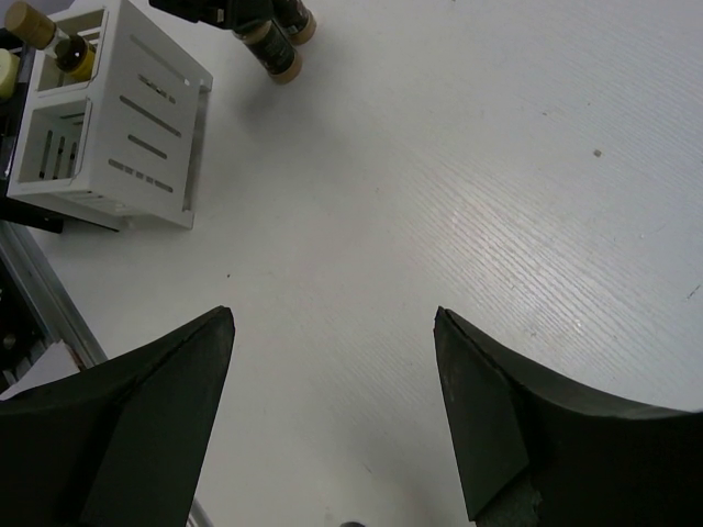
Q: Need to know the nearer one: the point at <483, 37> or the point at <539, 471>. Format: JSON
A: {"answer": "point at <539, 471>"}
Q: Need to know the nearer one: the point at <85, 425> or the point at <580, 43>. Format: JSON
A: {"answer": "point at <85, 425>"}
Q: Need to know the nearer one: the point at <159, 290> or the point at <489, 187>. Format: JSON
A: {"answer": "point at <489, 187>"}
